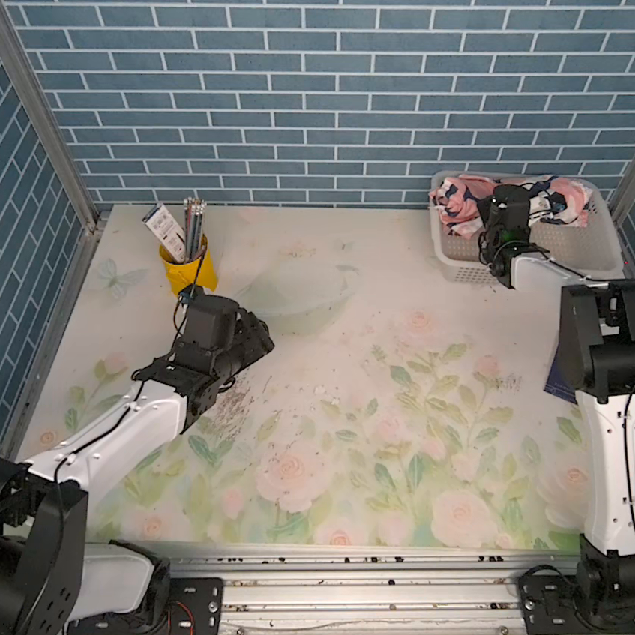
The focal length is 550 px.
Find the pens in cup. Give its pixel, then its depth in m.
(193, 211), 0.999 m
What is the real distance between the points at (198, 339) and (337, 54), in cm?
57.4
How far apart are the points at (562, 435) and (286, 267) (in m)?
0.60
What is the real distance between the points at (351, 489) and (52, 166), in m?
0.86
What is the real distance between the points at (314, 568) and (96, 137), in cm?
88.1
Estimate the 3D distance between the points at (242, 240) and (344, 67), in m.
0.42
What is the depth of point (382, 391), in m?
0.96
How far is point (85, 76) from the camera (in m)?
1.01
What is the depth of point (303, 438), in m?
0.91
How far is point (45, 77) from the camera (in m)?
1.01
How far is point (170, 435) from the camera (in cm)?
60.0
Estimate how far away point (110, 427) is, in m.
0.53
